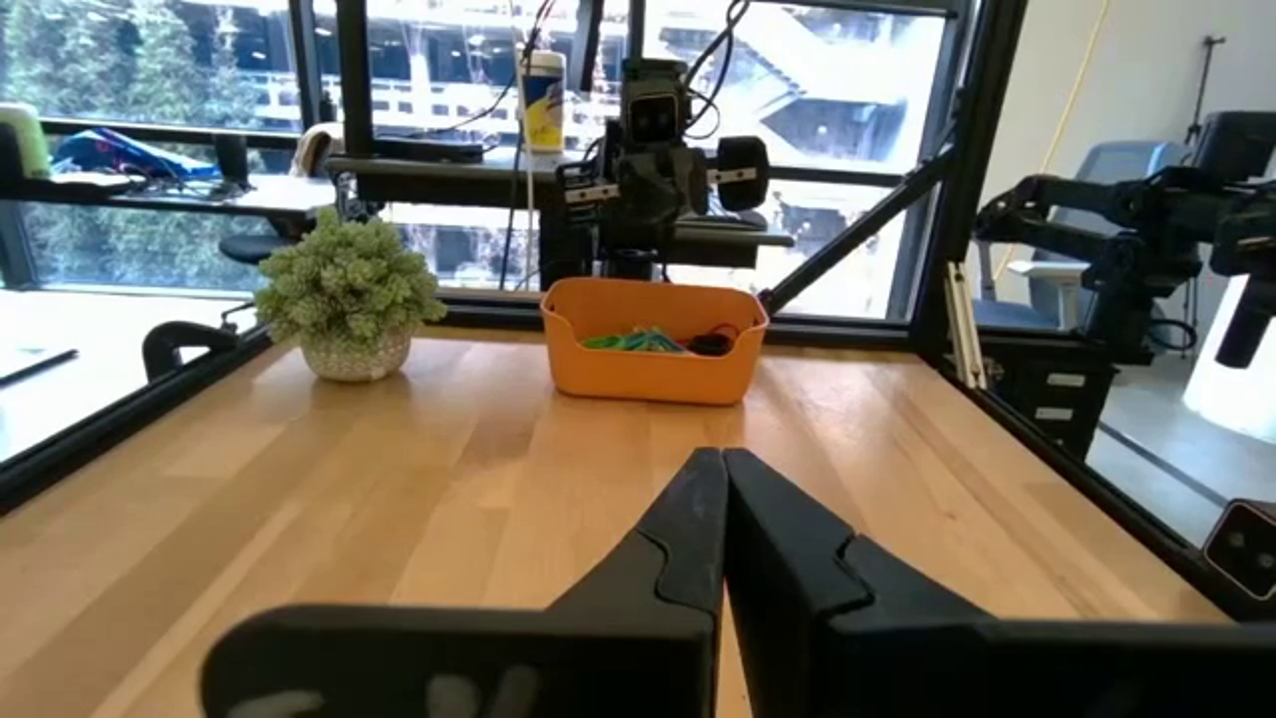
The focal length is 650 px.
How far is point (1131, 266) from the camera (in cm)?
75.1
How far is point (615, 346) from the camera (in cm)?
63.4
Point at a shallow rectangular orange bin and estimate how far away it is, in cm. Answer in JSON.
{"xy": [591, 308], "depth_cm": 68.3}
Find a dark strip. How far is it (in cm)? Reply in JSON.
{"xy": [1127, 441], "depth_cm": 262.6}
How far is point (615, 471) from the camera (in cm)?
46.8
